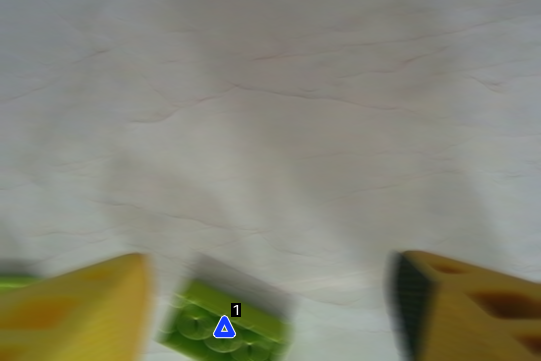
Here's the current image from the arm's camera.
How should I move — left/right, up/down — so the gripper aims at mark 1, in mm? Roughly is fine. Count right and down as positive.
(-24, +118)
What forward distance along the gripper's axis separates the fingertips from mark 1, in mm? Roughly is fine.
73
